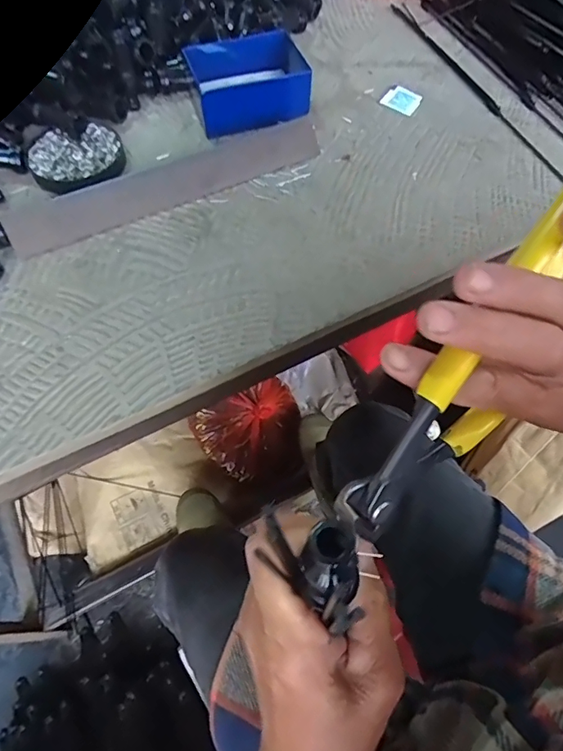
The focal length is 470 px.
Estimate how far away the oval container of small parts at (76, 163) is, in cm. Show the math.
Edge pixels: (29, 171), (121, 140)
True size ≈ 8.9 cm
Size in the image = √((121 - 29)² + (171 - 140)²) = 97 px
Distance from the camera = focal length · true size / size in the image = 470 · 8.9 / 97 = 43.1 cm
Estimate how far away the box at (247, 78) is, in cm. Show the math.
Edge pixels: (198, 93), (310, 67)
True size ≈ 11.4 cm
Size in the image = √((310 - 198)² + (93 - 67)²) = 115 px
Distance from the camera = focal length · true size / size in the image = 470 · 11.4 / 115 = 46.6 cm
